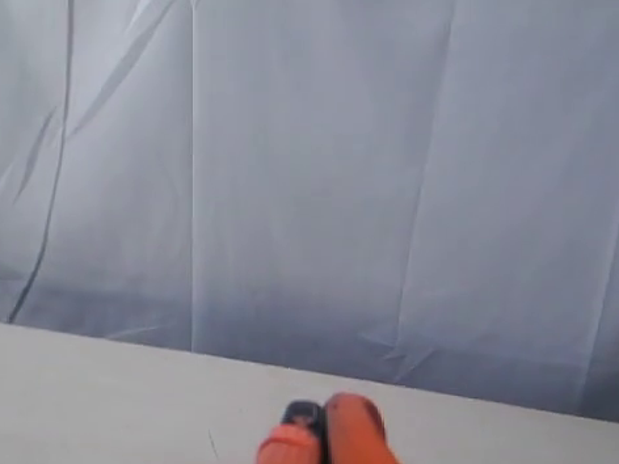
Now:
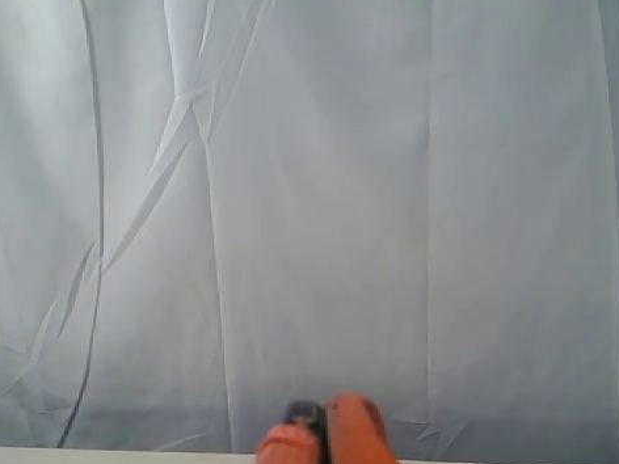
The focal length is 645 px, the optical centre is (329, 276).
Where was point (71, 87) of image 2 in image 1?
out of view
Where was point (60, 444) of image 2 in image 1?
[13, 317]
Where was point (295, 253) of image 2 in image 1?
[281, 153]
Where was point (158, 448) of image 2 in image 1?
[114, 333]
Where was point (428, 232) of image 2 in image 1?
[428, 151]
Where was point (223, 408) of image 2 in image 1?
[186, 302]
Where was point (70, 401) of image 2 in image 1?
[24, 273]
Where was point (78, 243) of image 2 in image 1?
[40, 104]
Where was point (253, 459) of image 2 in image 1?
[212, 361]
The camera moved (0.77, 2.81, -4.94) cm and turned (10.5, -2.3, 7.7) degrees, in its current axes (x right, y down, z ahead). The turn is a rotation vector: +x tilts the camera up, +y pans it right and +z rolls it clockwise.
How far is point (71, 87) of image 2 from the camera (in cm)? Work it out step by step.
In image 1: out of view, so can't triangulate
Depth by eye ≈ 69.9 cm
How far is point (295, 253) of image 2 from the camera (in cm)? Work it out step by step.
In image 1: (281, 153)
Lens distortion: small
Corrected for the turn = (281, 153) rotated by (-10.5, 2.3, -7.7) degrees = (300, 278)
Disparity in y = 278 − 253 = 25 px
Pixels from centre = 278 − 276 = 2 px
Depth = (focal length × move down − pixels from centre × move ahead) / disparity = (645 × 2.81 − 2 × (-4.94)) / 25 = (1812.45 − (-9.88)) / 25 = 1822.33 / 25 = 72.9 cm
